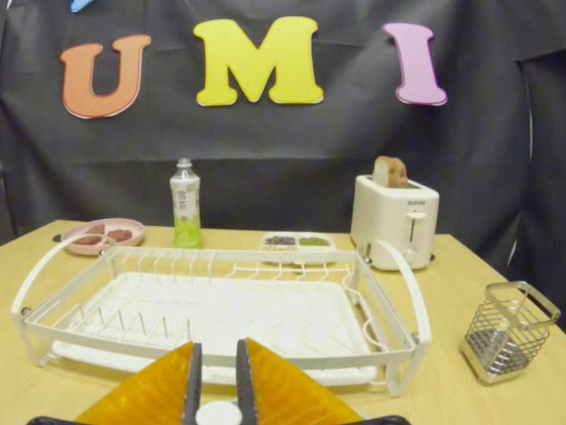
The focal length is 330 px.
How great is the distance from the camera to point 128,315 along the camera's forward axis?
374 millimetres

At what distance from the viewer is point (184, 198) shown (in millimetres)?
629

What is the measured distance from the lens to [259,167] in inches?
34.90

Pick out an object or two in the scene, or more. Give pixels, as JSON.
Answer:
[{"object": "steel mesh basket", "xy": [508, 331]}, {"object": "white wire dish rack", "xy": [219, 305]}]

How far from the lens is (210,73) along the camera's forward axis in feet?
2.731

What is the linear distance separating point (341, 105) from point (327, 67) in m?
0.137

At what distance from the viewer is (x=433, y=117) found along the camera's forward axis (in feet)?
2.831

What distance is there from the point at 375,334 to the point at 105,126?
91.7 centimetres

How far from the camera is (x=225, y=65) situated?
0.829 metres

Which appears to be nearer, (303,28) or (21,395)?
(21,395)

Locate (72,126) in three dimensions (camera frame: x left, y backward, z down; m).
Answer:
(0.632, -0.812, -0.312)

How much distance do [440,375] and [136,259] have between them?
54.8cm

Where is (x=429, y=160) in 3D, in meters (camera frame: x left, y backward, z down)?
(-0.443, -0.889, -0.176)

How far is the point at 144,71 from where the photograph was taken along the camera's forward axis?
0.811 metres

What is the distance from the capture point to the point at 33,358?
24.0cm

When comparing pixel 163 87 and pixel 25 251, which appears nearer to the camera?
pixel 25 251

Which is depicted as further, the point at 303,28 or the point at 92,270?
the point at 303,28

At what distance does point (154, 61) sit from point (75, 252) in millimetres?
661
